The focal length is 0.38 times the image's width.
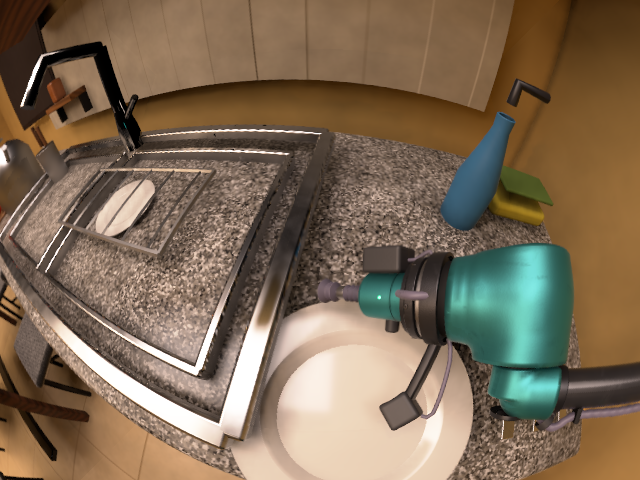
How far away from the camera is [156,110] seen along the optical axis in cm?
95.6

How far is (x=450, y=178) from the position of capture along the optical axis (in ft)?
1.410

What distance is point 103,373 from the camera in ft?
0.539

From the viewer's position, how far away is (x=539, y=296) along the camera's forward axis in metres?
0.088

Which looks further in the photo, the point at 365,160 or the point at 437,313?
the point at 365,160

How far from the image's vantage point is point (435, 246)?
331 mm

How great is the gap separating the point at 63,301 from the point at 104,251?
0.442 ft

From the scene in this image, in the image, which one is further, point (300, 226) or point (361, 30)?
point (361, 30)

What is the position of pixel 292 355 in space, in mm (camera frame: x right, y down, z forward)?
(-28, 119, 231)

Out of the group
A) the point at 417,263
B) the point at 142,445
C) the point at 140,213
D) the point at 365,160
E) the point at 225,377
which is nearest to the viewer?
the point at 417,263

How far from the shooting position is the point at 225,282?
27.1 centimetres

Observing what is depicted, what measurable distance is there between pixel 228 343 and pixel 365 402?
0.164 metres

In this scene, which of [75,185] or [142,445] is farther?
[142,445]

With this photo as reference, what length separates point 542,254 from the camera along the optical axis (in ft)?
0.309

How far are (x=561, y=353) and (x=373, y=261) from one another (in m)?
0.154

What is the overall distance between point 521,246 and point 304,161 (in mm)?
405

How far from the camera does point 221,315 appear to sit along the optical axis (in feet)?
0.805

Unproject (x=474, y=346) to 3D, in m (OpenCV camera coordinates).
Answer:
(0.095, 0.066, 0.119)

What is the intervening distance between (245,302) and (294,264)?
8.3 cm

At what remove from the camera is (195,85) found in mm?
731

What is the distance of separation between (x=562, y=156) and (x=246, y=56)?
1.130 metres

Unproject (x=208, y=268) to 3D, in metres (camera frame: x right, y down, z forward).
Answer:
(-0.153, 0.039, 0.309)

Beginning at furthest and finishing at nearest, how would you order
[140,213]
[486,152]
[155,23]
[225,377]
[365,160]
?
[155,23] → [365,160] → [140,213] → [486,152] → [225,377]
